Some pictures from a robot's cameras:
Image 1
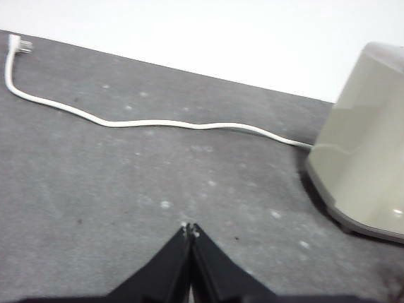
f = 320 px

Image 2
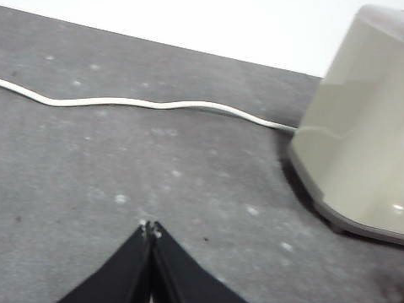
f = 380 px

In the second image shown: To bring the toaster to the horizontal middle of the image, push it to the left.
